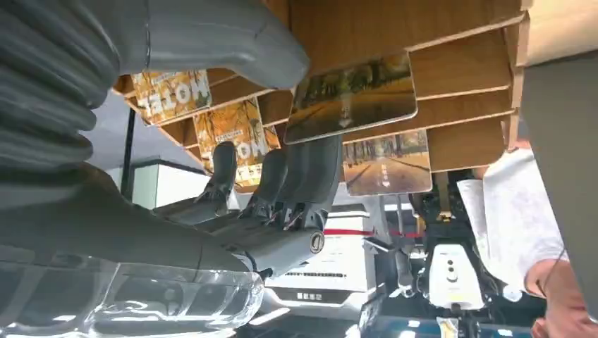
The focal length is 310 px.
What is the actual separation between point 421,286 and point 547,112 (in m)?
1.90

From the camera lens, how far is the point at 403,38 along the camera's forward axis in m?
0.13

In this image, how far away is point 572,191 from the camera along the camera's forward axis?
0.24 meters

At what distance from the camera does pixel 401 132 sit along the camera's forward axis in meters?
0.17

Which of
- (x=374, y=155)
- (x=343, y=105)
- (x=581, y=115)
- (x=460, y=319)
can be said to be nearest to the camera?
(x=343, y=105)

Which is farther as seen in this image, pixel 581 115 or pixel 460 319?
pixel 460 319

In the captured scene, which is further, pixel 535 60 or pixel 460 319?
pixel 460 319

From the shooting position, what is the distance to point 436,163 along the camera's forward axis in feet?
0.61

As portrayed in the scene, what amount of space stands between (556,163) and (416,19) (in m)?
0.22

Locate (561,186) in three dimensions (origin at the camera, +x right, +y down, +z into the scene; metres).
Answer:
(0.217, 0.012, 0.250)

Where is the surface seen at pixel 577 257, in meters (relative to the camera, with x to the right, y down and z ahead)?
(0.204, 0.063, 0.221)

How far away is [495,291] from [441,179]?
73.4cm

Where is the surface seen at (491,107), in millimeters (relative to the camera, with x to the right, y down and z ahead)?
(97, -33, 153)

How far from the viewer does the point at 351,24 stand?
14.5cm

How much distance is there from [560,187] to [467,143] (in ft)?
0.45

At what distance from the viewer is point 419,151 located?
184mm

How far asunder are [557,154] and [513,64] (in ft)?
0.62

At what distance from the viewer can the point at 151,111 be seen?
17.1 cm

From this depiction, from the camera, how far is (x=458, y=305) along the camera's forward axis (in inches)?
70.21

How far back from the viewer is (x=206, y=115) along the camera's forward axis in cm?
20.3

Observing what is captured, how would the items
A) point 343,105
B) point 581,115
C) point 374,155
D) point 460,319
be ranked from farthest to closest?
point 460,319 > point 581,115 > point 374,155 > point 343,105

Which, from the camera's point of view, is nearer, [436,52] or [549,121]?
[436,52]
